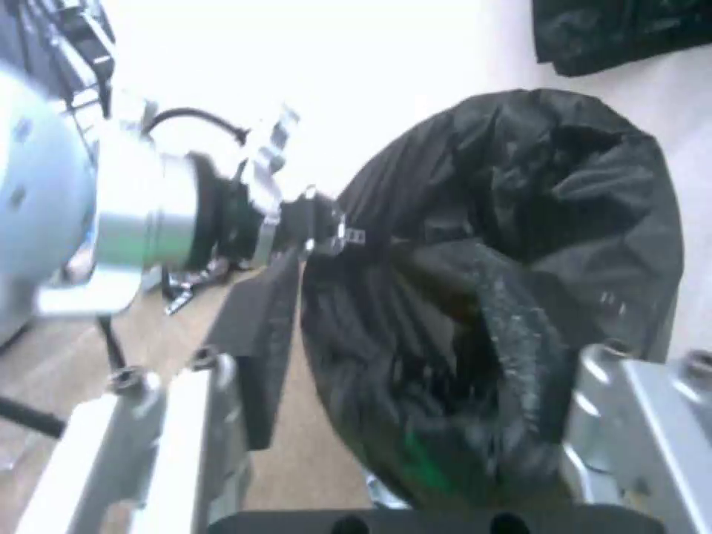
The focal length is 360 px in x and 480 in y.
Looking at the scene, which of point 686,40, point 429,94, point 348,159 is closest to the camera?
point 686,40

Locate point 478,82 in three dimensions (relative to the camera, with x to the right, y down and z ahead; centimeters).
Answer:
(18.2, -20.8, 54.3)

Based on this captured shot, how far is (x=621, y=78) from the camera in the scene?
42.0cm

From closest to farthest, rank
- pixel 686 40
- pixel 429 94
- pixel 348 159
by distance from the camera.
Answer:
pixel 686 40 < pixel 429 94 < pixel 348 159

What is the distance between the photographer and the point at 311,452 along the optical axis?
646mm

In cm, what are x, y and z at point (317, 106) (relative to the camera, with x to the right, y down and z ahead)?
(-9.1, -26.9, 80.8)

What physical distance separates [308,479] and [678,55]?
2.140 ft

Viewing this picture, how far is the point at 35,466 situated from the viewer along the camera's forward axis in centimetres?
74.8

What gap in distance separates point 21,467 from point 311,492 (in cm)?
64.9

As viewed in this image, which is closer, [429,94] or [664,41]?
[664,41]

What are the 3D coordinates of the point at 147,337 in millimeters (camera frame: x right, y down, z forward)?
(-570, 144, 976)

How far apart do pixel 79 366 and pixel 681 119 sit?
1.274m

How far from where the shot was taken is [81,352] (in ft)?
3.252

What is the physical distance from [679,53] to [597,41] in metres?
0.082

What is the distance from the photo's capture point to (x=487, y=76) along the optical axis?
529mm

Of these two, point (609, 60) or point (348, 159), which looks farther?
point (348, 159)

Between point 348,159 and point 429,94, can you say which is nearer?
point 429,94

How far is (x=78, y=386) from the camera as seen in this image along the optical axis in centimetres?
89.7

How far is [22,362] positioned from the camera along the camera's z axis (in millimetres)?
1019

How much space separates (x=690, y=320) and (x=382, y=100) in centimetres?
53.2

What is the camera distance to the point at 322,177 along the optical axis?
2.960ft

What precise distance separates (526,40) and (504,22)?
36mm

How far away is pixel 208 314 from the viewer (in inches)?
39.35
